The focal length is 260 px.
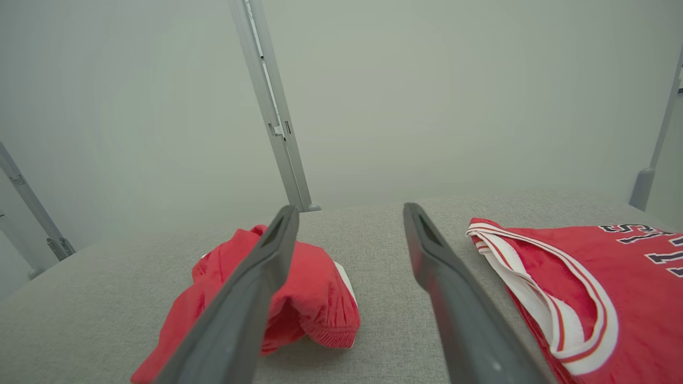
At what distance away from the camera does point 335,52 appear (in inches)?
25.55

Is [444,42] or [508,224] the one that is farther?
[444,42]

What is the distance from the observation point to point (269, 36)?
0.651 meters

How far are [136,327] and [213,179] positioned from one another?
597 millimetres

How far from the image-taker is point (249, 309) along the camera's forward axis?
67 millimetres

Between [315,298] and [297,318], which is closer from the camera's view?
[315,298]

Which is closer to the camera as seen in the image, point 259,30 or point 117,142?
point 259,30

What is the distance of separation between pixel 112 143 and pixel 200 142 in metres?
0.312

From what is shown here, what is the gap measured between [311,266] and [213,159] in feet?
2.378

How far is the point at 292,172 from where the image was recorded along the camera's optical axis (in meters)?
0.797

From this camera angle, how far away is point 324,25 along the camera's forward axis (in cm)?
62.8

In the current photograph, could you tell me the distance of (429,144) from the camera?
71.6 cm

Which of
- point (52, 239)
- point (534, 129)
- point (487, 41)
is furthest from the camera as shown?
point (52, 239)

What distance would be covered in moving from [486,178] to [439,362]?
643mm

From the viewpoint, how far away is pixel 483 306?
6.5cm

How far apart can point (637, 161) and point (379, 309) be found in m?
0.876

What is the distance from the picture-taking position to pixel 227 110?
29.12 inches

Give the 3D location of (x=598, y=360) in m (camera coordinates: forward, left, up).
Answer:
(0.167, -0.172, -0.115)

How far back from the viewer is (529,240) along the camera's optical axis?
10.60 inches

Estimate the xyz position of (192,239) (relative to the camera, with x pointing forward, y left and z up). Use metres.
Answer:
(0.482, 0.275, -0.091)

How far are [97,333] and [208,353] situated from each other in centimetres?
38.5

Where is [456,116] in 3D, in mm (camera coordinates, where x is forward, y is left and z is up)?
(678, -295, 191)

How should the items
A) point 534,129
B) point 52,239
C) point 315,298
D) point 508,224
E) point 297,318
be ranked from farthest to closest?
point 52,239 > point 534,129 > point 508,224 > point 297,318 > point 315,298
